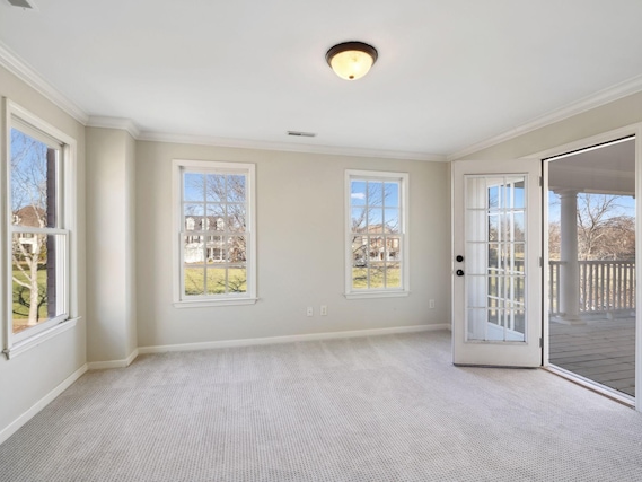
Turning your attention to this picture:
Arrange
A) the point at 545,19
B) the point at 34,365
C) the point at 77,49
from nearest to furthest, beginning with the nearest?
the point at 545,19 < the point at 77,49 < the point at 34,365

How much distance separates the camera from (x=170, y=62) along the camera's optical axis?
229cm

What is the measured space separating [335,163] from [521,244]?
92.7 inches

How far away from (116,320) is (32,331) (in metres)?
0.85

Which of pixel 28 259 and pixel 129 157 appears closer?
pixel 28 259

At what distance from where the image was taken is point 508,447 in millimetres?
2045

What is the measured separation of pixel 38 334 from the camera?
2.60m

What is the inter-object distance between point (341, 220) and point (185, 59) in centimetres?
262

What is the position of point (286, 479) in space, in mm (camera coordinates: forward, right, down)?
(1808, -186, 1275)

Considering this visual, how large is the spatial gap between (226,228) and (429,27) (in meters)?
3.04

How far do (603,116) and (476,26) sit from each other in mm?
1696

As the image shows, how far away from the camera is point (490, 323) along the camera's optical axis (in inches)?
136

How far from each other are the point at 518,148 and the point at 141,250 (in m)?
4.30

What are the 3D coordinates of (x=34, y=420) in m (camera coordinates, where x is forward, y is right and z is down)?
(2.44, -2.04, 1.28)

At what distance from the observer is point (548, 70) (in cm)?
233

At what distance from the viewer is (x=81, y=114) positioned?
3.18 metres

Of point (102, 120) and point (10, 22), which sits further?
point (102, 120)

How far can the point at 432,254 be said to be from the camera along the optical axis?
4.75 metres

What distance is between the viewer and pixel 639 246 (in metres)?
2.47

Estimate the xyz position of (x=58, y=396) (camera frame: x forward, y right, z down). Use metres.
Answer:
(2.81, -2.15, 1.27)

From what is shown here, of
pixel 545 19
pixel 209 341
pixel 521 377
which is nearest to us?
pixel 545 19

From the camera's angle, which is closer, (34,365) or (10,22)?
(10,22)

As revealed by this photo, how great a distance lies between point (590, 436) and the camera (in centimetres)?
215
